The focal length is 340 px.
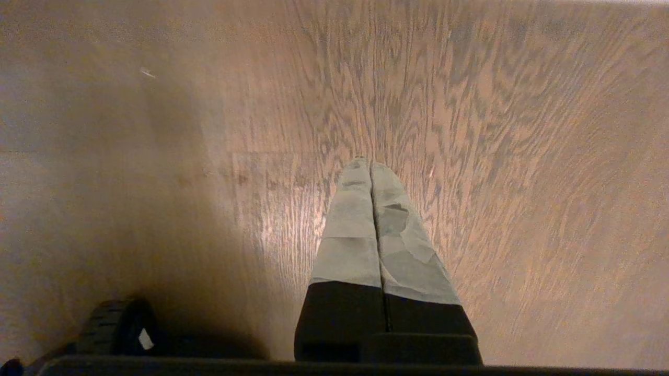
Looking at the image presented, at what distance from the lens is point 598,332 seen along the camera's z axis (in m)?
0.747

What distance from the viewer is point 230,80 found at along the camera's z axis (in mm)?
453

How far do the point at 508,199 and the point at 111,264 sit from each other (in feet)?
2.236

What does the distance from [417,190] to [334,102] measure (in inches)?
7.76

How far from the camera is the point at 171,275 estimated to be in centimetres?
58.4

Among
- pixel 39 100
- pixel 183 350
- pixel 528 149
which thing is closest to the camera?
pixel 39 100

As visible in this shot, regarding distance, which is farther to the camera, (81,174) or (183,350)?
(183,350)

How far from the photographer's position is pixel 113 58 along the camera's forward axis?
1.408 ft

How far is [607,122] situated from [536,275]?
0.305 m

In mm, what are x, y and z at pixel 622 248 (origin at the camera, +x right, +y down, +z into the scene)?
(556, 114, 646)

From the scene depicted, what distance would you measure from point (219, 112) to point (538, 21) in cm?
45.2

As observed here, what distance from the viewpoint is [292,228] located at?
1.844 ft

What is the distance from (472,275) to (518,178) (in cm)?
20.6

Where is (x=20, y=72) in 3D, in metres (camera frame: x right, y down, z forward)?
(-0.401, -0.151, 0.428)

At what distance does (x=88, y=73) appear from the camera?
1.427 ft

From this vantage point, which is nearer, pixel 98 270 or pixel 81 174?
pixel 81 174

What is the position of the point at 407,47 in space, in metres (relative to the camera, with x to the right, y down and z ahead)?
(0.098, -0.192, 0.453)

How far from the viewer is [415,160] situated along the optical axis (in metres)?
0.526

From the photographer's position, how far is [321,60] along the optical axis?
451 millimetres

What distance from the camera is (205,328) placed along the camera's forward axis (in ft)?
2.109

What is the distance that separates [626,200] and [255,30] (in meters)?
0.682

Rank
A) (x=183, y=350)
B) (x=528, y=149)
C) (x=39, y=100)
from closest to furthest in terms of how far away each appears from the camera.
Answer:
1. (x=39, y=100)
2. (x=528, y=149)
3. (x=183, y=350)

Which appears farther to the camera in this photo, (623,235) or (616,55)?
(623,235)
